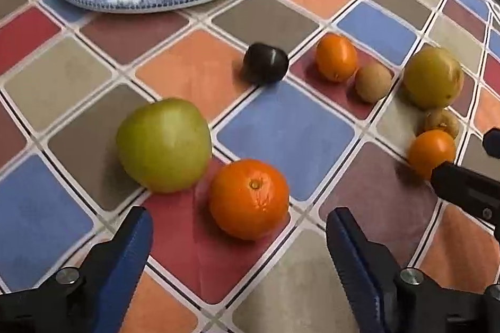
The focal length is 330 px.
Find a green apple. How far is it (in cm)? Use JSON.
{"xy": [163, 152], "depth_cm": 14.2}
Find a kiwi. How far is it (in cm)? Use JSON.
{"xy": [373, 83], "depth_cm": 20.7}
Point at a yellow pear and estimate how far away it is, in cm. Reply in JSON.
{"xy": [433, 78], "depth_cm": 19.8}
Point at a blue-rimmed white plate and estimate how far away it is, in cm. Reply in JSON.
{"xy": [143, 2], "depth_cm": 23.5}
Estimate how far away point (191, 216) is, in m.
0.17
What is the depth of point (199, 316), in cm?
14.0
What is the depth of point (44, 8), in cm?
24.3
